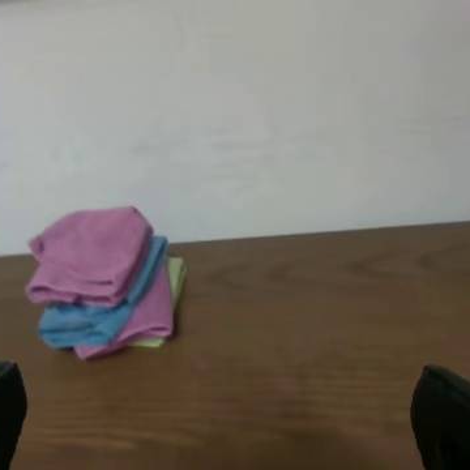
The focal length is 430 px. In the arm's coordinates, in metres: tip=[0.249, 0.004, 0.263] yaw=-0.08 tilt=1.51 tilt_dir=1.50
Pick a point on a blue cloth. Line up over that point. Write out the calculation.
Blue cloth: at (76, 325)
Going straight down, the gripper lands: below the picture
Gap right in the picture ≈ -0.168 m
Gap up in the picture ≈ 0.279 m
Picture right, in the arm's axes = (cos(yaw), sin(yaw)) = (cos(-0.08), sin(-0.08)) = (0.997, -0.080)
Picture up, in the arm's axes = (-sin(yaw), cos(yaw)) = (0.080, 0.997)
Move = gap right × picture right + gap up × picture up = -0.168 × (0.997, -0.080) + 0.279 × (0.080, 0.997) = (-0.145, 0.292) m
Target = tip + move = (0.249, 0.004) + (-0.145, 0.292) = (0.104, 0.296) m
Length of the move = √((-0.145)² + 0.292²) = 0.326 m
Already lined up (within 0.02 m)? 0.326 ≥ 0.02, so no
